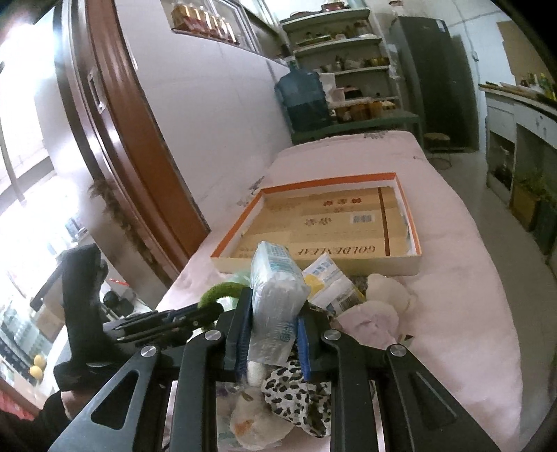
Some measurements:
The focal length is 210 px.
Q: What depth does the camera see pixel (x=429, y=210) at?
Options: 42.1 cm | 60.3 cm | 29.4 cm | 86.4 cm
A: 29.4 cm
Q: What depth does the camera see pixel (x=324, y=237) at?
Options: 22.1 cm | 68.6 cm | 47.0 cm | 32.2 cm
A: 32.2 cm
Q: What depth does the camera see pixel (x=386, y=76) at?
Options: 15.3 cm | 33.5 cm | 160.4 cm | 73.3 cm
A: 160.4 cm
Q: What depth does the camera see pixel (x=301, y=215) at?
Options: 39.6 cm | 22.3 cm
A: 39.6 cm
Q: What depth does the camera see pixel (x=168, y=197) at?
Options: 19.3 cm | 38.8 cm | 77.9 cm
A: 38.8 cm
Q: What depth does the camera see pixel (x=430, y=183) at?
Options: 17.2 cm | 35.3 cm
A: 35.3 cm
